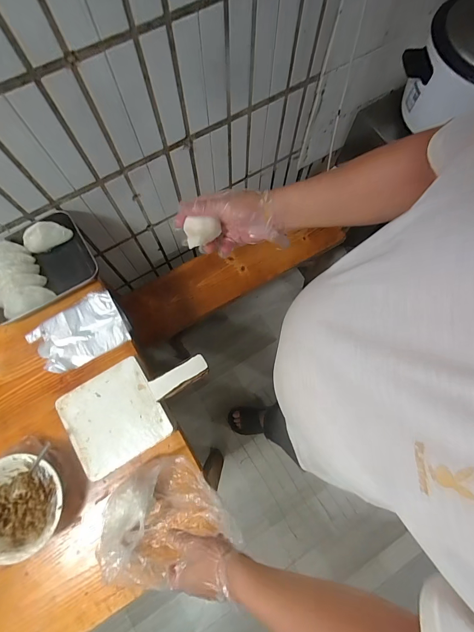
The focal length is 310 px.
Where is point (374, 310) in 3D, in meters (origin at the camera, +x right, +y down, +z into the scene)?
(0.123, -0.005, 0.280)

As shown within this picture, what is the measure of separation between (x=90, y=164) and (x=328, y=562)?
4.939 feet

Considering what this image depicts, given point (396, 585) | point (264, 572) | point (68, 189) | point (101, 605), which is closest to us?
point (264, 572)

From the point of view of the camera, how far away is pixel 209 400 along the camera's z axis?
1.301 metres

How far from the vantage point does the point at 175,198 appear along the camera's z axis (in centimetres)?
89.4

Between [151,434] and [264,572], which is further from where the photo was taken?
[151,434]

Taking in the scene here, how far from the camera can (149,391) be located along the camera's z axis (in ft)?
2.054

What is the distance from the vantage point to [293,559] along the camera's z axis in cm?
116.5

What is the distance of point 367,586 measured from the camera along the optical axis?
1137 millimetres

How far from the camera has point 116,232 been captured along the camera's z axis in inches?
35.31

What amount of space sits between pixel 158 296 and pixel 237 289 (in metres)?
0.270

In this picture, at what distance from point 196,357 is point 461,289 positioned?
1.641 ft

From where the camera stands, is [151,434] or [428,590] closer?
[428,590]

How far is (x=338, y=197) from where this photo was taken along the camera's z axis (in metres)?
0.405

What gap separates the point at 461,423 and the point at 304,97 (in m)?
0.937

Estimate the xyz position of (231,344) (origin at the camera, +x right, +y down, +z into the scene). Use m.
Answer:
(-0.025, 0.126, 1.362)

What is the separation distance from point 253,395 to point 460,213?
117.8cm

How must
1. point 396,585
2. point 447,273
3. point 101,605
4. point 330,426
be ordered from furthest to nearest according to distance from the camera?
point 396,585
point 101,605
point 330,426
point 447,273

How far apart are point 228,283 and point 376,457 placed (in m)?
0.868

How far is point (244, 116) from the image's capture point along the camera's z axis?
78.6 centimetres

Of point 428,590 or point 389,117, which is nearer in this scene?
point 428,590

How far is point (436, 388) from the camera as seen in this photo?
0.212 m

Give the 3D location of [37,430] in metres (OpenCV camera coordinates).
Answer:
(-0.412, 0.237, 0.641)
